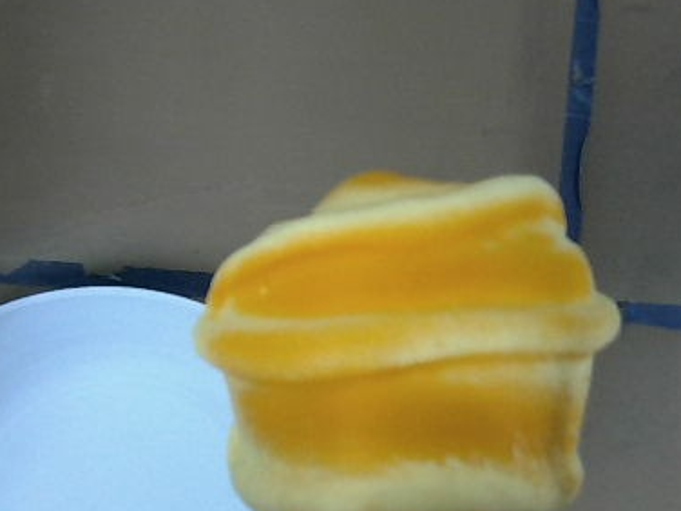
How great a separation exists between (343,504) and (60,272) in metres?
0.229

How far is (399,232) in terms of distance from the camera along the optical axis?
0.138 metres

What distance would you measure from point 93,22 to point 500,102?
0.160m

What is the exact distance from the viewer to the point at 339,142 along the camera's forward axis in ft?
1.074

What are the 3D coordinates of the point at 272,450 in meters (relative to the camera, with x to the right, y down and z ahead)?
(-0.011, 0.032, 0.135)

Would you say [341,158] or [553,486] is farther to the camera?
[341,158]

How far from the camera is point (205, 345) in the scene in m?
0.143

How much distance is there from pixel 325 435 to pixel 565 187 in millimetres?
227

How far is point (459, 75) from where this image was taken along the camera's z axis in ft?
1.073

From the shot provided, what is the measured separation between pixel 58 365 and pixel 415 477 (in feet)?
0.764

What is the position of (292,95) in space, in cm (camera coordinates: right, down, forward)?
(-1.9, -6.2, 32.5)

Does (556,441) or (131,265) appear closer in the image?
(556,441)

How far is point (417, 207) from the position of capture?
14.0 cm

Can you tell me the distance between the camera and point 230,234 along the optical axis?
32.9 cm

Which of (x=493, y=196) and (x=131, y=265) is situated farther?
(x=131, y=265)

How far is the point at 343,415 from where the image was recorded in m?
0.133

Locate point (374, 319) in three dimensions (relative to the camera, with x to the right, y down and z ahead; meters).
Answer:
(0.005, 0.010, 0.134)

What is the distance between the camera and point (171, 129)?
0.324 meters

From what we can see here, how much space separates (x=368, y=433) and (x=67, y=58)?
240 mm

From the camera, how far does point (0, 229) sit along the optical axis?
1.067ft

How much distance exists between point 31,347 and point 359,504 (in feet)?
0.752
